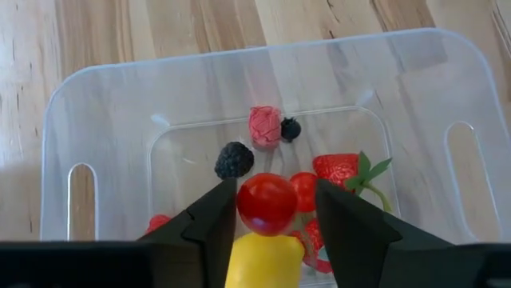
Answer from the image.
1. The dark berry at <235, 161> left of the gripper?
Yes.
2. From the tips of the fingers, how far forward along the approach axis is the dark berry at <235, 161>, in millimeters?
Approximately 51 millimeters.
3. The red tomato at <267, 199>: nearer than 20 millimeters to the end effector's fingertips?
Yes.
